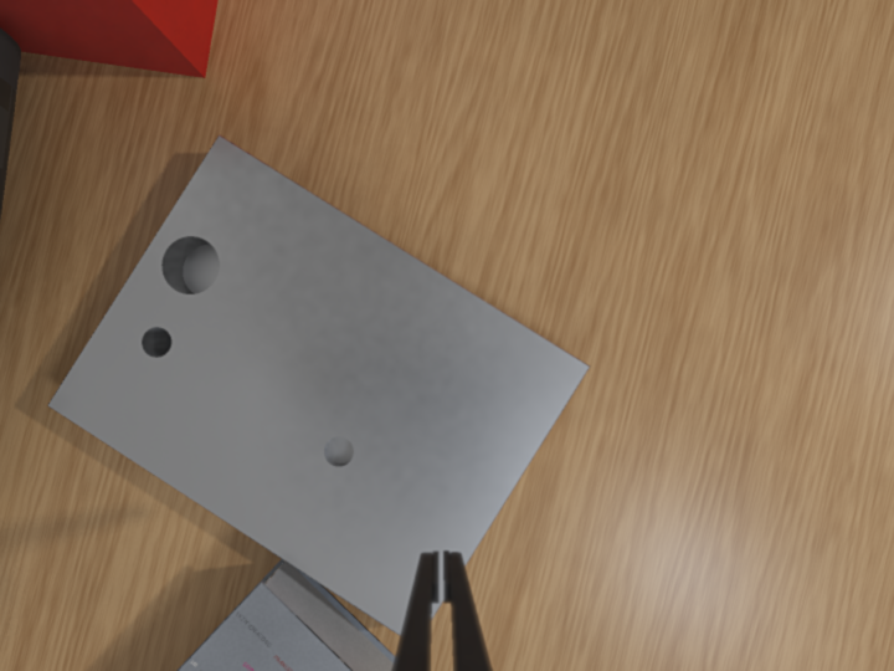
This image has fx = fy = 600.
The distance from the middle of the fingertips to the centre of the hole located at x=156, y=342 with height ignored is 108 mm.
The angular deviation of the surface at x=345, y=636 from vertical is 0°.
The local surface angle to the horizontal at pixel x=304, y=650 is 0°.
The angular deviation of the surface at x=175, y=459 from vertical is 90°.
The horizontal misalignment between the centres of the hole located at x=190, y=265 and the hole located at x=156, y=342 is 28 mm.
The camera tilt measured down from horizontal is 88°.
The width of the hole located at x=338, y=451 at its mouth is 10 mm.
